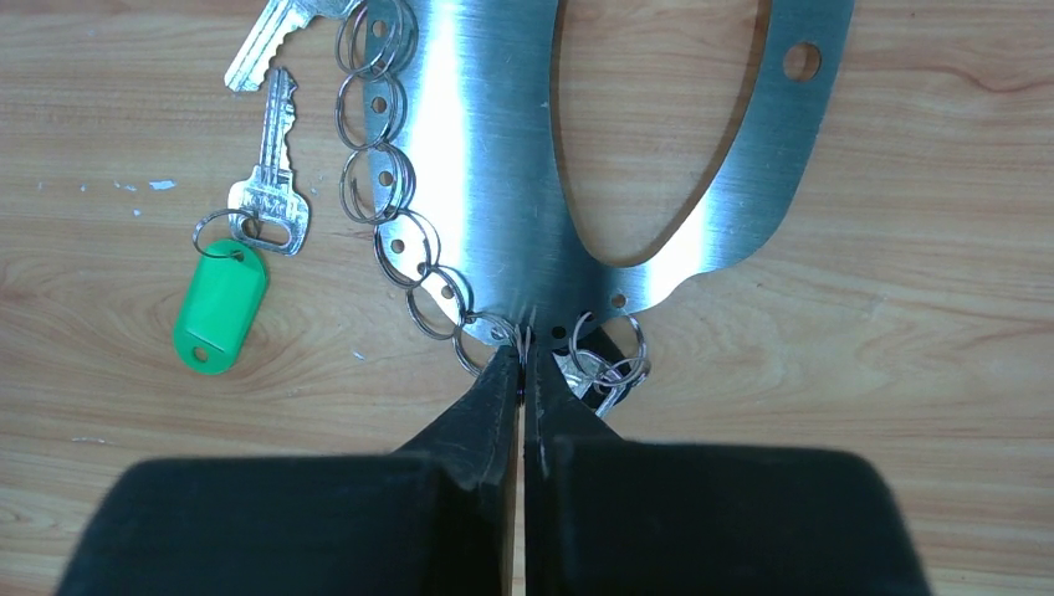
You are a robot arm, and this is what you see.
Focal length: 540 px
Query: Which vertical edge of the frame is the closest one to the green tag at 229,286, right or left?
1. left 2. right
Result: 1. left
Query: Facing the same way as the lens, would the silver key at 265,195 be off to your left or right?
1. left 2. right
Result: 1. left
